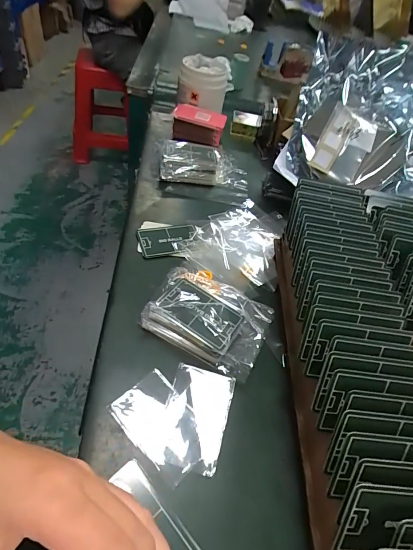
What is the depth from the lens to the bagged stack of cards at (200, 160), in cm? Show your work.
Edge pixels: (160, 159), (231, 169)
True size across the line of sight ≈ 12.0 cm
Size in the image = √((231 - 160)² + (169 - 159)²) = 72 px
Focal length ≈ 330 px
Distance = focal length · true size / size in the image = 330 · 12.0 / 72 = 55.0 cm
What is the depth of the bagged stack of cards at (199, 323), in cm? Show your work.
Edge pixels: (146, 303), (255, 363)
True size across the line of sight ≈ 13.3 cm
Size in the image = √((255 - 146)² + (363 - 303)²) = 124 px
Distance = focal length · true size / size in the image = 330 · 13.3 / 124 = 35.4 cm
